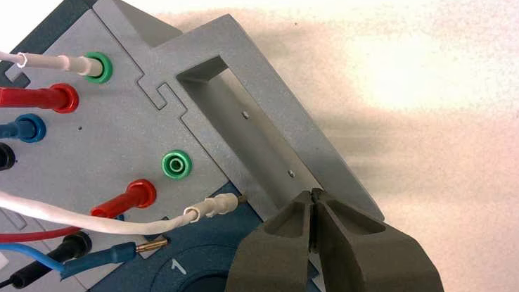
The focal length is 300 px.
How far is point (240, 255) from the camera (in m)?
0.075
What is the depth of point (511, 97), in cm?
20.7
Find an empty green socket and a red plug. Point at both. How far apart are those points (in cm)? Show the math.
Empty green socket: pixel (176, 165), depth ≈ 13.9 cm
Red plug: pixel (127, 195), depth ≈ 13.4 cm
Difference across the image ≈ 2.4 cm
Depth difference = 13.9 - 13.4 = 0.5 cm
Total distance = √(difference across the image² + depth difference²) = √(2.4² + 0.5²) = 2.5 cm
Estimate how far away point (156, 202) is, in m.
0.143
